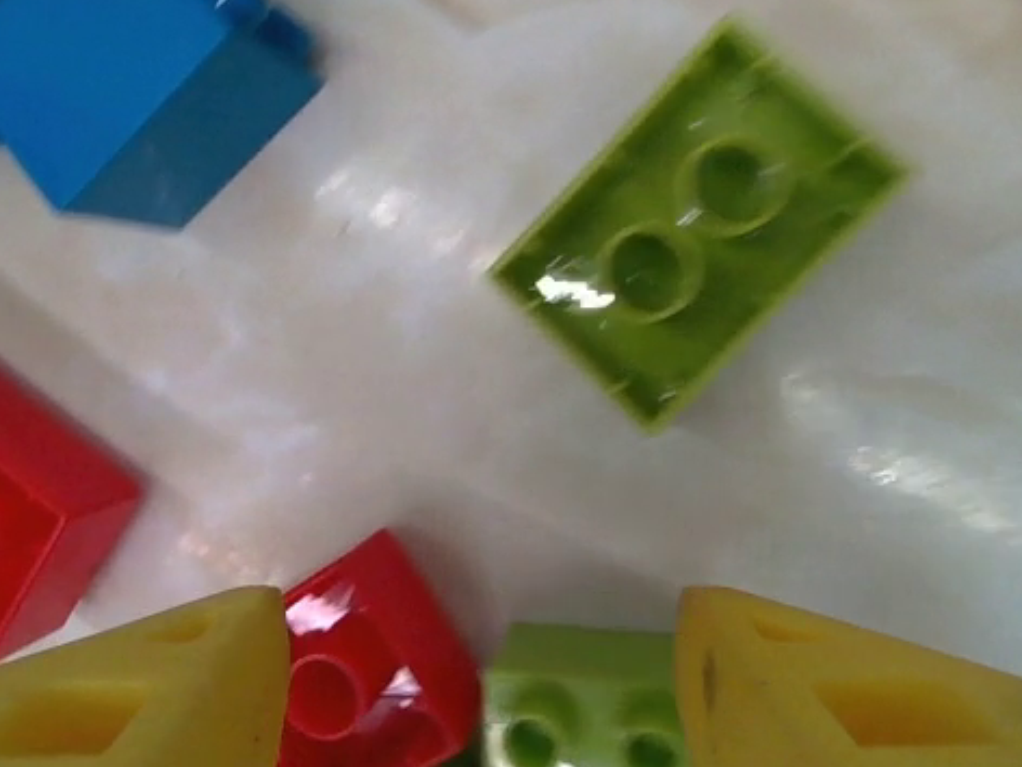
Query: Splitting the photo down the middle, which half would be wrong to throw away if the blue lego at pixel (137, 66) is needed, left or right?
A. right B. left
Result: B
Query: If the photo were cut vertically halfway between the lime green brick at pixel (739, 178) and the blue lego at pixel (137, 66), would the blue lego at pixel (137, 66) be on the left or right piece?
A. left B. right
Result: A
Query: If the lime green brick at pixel (739, 178) were pushed to the left in the image, would it end up nearer the photo's centre?
A. yes B. no
Result: A
